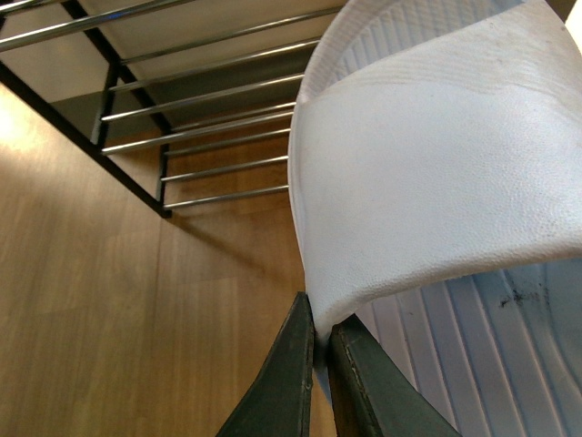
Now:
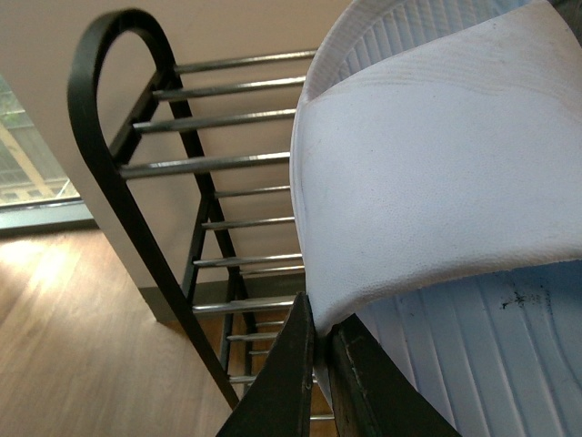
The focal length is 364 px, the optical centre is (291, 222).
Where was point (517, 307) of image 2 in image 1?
moved
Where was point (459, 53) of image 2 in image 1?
moved
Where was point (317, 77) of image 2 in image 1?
moved
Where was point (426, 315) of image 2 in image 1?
moved
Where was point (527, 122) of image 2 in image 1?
moved
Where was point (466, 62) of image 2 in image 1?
moved
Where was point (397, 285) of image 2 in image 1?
on the gripper
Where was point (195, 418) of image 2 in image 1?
[245, 278]
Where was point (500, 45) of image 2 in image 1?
moved
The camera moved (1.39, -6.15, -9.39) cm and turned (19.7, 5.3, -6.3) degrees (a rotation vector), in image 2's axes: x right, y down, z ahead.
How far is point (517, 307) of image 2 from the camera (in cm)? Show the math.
In image 1: it moved, so can't triangulate
Estimated depth ≈ 14.2 cm
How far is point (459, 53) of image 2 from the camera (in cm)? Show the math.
In image 1: it moved, so can't triangulate
Estimated depth ≈ 9.7 cm
